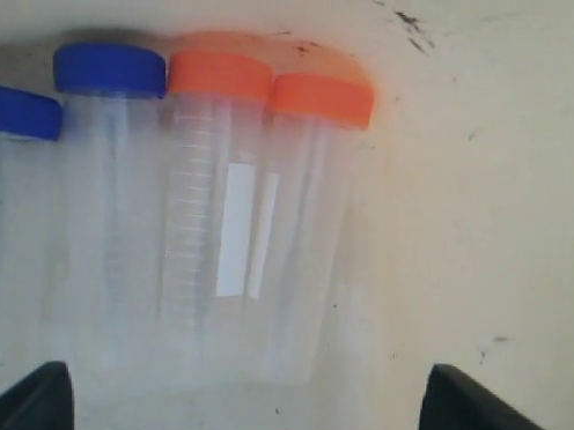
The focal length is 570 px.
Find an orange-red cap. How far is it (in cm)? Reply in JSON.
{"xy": [340, 101], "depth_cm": 19.0}
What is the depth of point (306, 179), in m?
0.212
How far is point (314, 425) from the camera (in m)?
0.226
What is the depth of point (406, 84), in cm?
16.9
